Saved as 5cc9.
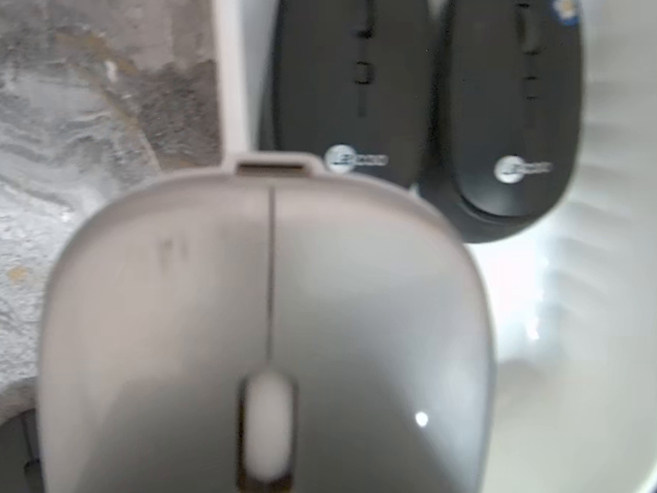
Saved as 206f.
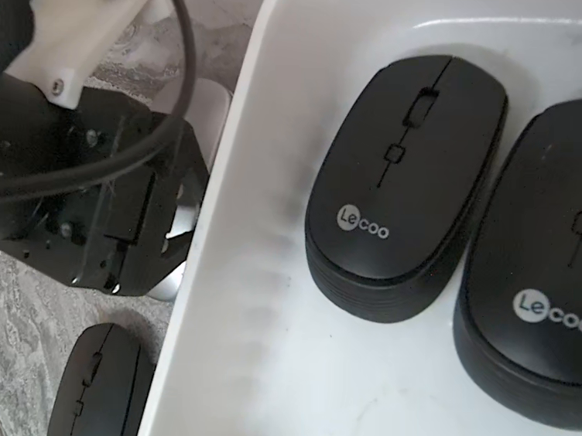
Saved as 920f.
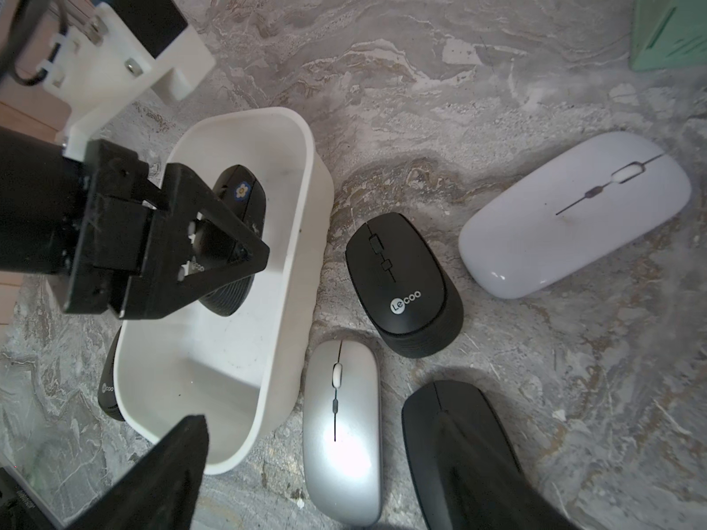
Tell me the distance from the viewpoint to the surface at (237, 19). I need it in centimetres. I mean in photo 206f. ~28.2 centimeters.
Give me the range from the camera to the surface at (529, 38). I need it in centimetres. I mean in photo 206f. ~20.8 centimeters.
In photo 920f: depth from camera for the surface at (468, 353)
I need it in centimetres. ~20.5 centimeters.
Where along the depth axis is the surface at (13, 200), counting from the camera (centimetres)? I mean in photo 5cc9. ~17.0 centimeters.
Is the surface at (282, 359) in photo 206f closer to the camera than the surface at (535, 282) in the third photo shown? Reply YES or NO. NO.
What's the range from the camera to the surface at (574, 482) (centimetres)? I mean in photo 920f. ~17.5 centimeters.
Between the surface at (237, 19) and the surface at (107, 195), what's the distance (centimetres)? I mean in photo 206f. ~15.2 centimeters.
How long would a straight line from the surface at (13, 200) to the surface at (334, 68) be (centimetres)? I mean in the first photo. ~12.3 centimeters.
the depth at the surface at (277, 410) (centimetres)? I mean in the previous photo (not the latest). ~23.4 centimeters.
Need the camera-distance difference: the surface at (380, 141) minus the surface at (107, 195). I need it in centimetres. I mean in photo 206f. ~3.7 centimeters.
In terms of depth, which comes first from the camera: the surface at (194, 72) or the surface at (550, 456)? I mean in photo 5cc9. The surface at (194, 72).
